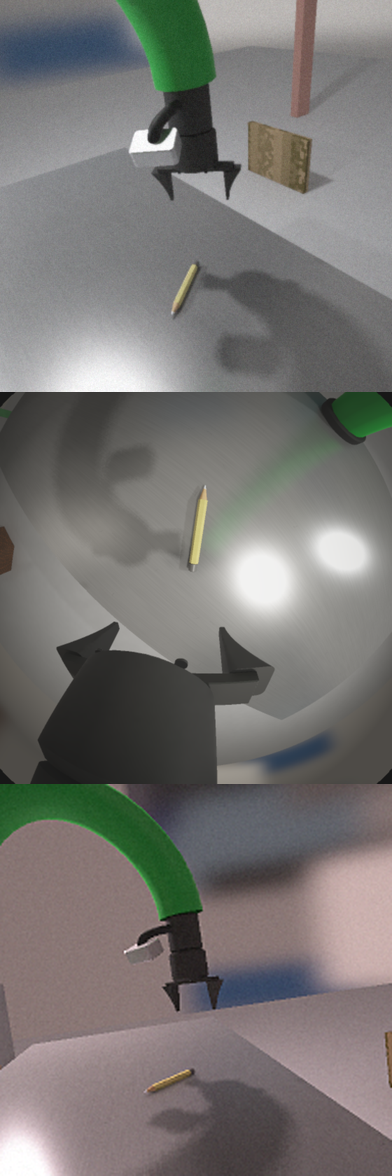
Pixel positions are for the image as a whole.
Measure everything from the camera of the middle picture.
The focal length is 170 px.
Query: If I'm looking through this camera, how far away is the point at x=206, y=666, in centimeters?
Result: around 26.2 centimeters
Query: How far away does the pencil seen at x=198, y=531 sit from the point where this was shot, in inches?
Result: around 7.0 inches
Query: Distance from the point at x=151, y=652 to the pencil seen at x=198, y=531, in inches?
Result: around 42.4 inches
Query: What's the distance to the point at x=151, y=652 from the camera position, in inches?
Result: around 42.0 inches
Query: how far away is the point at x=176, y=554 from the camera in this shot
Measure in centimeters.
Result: around 19.8 centimeters
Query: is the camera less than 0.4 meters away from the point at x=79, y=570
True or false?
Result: true
